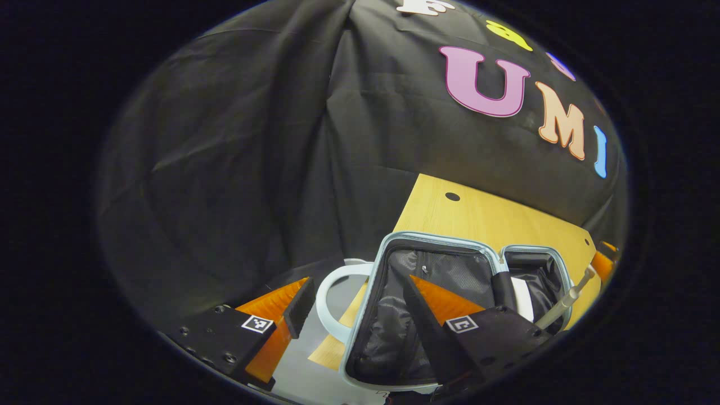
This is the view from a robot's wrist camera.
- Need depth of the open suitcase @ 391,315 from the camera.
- 19.8 cm
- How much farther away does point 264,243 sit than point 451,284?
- 33.5 cm
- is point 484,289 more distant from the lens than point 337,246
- No
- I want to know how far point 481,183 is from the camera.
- 58.3 cm
